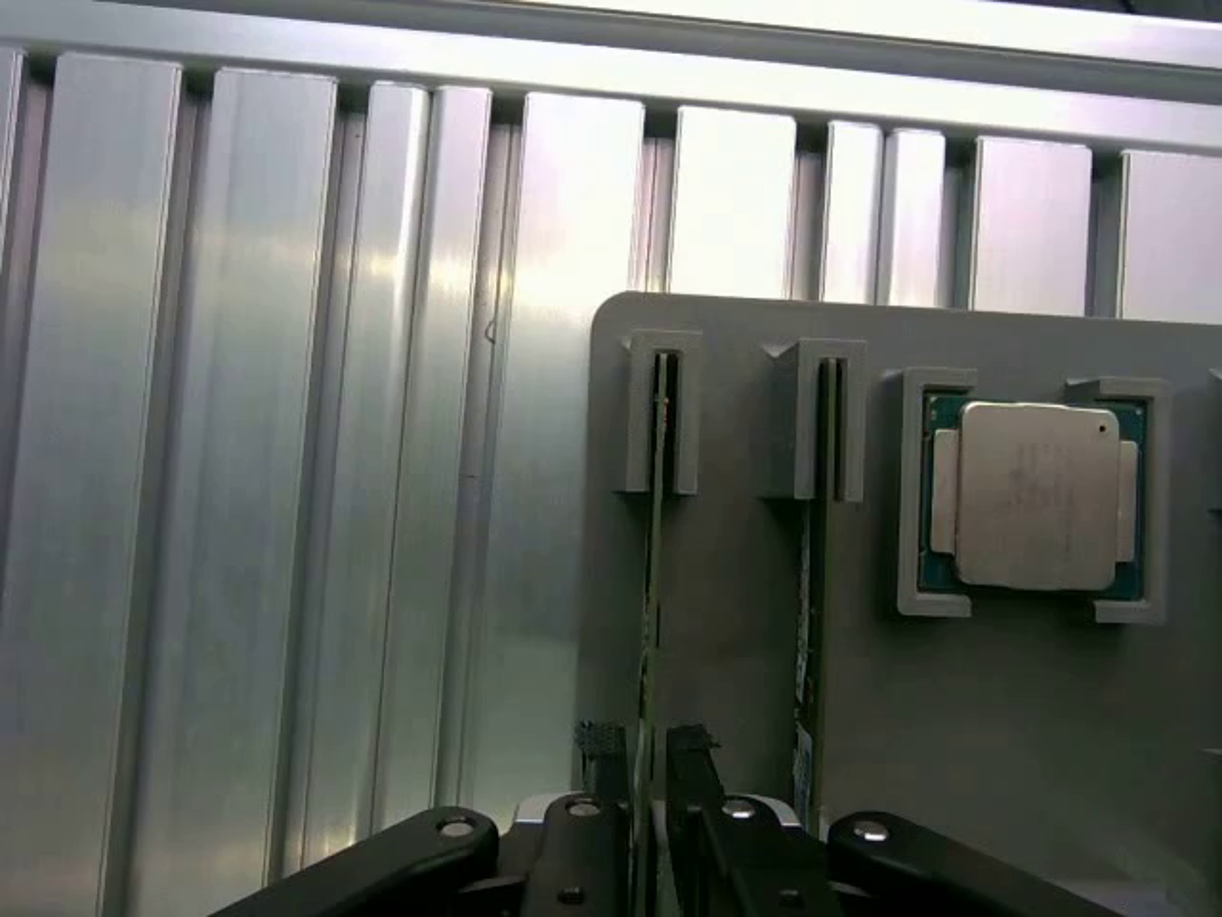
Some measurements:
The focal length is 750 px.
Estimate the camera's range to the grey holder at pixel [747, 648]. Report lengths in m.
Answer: Looks like 0.182m.
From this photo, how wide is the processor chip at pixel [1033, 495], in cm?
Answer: About 5.2cm across.
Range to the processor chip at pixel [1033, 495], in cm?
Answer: The processor chip at pixel [1033, 495] sits about 17.2cm away.
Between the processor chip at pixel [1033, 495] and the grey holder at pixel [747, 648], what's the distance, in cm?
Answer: It comes to 7.5cm.
